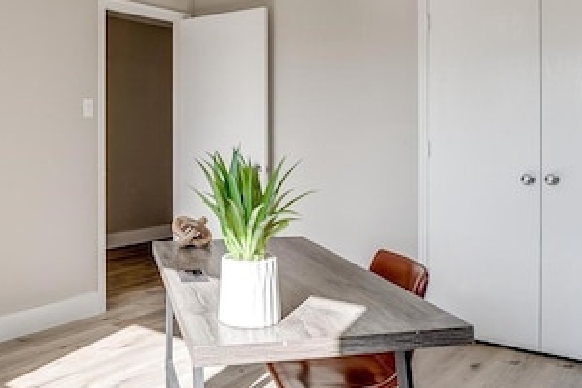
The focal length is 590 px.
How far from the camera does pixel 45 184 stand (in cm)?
366

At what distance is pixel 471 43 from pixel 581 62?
588 millimetres

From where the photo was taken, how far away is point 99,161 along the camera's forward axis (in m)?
3.99

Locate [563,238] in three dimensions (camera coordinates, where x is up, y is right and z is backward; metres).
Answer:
(-0.22, 1.45, -3.39)

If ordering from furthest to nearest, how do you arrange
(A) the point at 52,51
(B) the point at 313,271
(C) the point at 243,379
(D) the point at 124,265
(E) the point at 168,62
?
(E) the point at 168,62 → (D) the point at 124,265 → (A) the point at 52,51 → (C) the point at 243,379 → (B) the point at 313,271

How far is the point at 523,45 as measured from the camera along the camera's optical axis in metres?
3.41

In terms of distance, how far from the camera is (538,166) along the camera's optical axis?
3.42m

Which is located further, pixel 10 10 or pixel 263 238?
pixel 10 10

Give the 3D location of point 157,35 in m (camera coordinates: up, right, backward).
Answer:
(1.77, -1.51, -6.39)

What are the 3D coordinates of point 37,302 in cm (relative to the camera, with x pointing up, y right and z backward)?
(-68, -161, -368)

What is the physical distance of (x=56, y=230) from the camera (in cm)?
376

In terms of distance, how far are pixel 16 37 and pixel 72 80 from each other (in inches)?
18.2

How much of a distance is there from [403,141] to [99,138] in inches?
80.2

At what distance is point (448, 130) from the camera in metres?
3.66

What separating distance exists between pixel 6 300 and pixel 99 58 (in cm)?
167

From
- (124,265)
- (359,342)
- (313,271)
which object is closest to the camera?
(359,342)

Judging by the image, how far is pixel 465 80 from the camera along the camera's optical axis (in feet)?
11.8

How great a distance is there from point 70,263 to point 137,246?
94.3 inches

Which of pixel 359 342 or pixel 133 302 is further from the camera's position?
pixel 133 302

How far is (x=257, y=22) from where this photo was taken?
13.8ft

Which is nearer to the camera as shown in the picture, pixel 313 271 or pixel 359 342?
pixel 359 342

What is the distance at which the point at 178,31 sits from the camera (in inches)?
180

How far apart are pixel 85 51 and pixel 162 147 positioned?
2.77 metres
